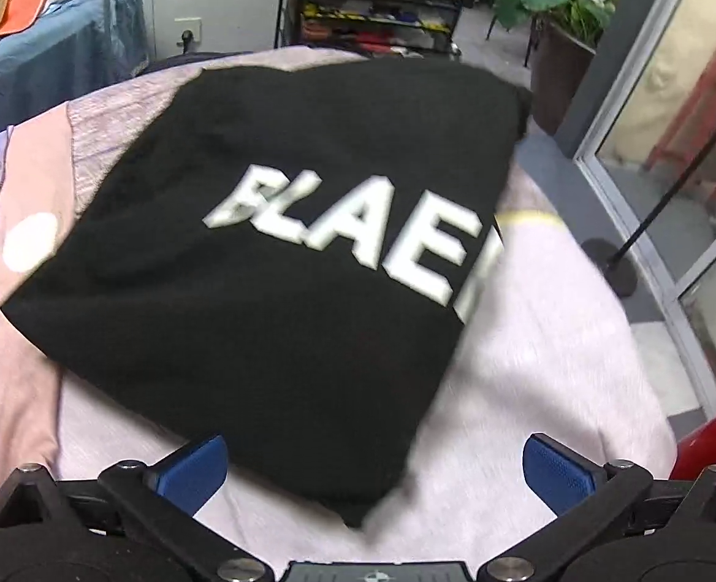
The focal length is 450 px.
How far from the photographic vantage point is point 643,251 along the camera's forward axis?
5.020 feet

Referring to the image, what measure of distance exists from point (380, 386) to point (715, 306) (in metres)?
1.619

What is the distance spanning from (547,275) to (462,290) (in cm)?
13.1

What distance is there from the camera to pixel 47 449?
10.19 inches

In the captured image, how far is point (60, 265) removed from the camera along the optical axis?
29.0cm

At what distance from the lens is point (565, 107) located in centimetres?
190.0

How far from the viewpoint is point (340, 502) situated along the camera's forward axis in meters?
0.232

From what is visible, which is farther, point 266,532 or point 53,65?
point 53,65

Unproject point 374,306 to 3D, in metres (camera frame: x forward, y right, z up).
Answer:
(0.247, 0.009, -0.008)

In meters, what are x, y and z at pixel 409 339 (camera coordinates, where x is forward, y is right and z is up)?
(0.245, 0.028, -0.026)

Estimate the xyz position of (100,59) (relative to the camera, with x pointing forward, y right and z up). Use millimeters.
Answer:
(769, -546, 508)

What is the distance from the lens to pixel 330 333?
0.245 m

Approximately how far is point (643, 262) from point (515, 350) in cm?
158.4

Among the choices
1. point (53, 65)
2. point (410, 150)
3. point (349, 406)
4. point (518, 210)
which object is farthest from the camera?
point (53, 65)

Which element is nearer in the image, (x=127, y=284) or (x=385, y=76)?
(x=127, y=284)

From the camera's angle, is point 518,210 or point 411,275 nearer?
point 411,275

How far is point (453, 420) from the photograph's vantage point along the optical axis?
0.941ft

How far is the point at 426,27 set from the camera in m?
0.828

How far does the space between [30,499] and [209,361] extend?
0.183 meters

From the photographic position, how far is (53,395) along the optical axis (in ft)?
0.945

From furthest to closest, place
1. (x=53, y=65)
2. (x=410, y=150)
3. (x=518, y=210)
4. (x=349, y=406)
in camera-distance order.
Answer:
(x=53, y=65) → (x=518, y=210) → (x=410, y=150) → (x=349, y=406)

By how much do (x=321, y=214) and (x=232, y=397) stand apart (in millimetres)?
120

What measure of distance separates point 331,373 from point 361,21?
82.3cm
